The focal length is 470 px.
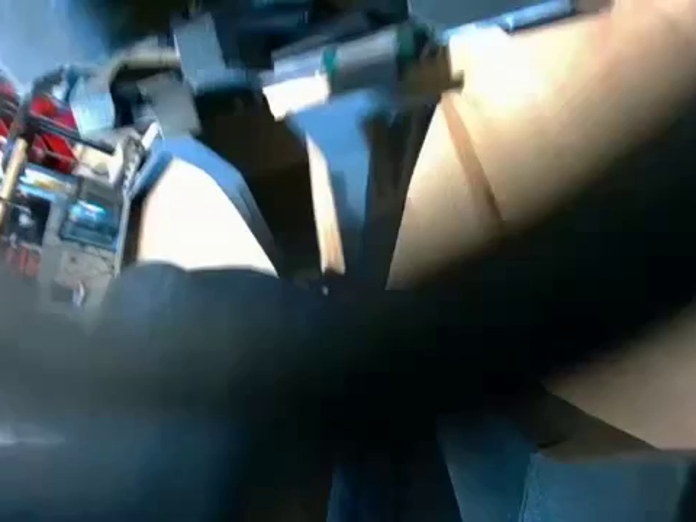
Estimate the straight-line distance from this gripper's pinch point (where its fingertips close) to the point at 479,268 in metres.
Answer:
0.118

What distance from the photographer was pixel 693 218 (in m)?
0.156

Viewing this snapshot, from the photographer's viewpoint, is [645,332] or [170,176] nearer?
[645,332]

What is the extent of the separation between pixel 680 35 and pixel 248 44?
16.1cm

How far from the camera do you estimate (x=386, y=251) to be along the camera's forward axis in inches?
6.41

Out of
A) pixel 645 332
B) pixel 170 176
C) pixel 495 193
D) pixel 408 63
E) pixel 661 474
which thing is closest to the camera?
pixel 661 474

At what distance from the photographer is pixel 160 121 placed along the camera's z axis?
0.523 ft

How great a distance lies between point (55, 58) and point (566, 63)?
0.202 meters

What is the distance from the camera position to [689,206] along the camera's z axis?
158mm

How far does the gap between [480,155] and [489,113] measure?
0.023 m

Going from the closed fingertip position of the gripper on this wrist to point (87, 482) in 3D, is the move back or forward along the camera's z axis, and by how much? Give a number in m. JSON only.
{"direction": "back", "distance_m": 0.076}

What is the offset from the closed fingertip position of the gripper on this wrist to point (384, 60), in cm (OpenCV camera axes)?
(-0.1, -6.8, 0.4)

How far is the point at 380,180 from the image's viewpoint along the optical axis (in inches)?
5.79

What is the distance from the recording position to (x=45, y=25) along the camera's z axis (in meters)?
0.091

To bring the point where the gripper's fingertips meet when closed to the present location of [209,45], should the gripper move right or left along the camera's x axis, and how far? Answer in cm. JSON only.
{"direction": "left", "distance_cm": 4.8}

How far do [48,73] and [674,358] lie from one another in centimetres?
19.0

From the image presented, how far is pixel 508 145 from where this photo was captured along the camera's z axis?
22.3 cm

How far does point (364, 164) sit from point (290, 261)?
5.4 cm

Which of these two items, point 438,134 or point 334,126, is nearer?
point 334,126

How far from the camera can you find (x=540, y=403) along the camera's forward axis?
6.9 centimetres

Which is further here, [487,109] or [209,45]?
[487,109]

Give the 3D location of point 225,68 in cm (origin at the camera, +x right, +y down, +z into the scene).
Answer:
(-3.5, -5.5, 13.4)

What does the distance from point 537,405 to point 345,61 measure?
0.093 meters

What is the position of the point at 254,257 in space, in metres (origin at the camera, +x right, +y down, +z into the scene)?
(-0.078, -0.003, 0.390)

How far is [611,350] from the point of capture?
164 mm

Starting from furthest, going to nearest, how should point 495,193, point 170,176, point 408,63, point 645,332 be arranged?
1. point 170,176
2. point 495,193
3. point 645,332
4. point 408,63

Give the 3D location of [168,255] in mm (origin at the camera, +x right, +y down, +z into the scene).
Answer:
(-213, -6, 557)
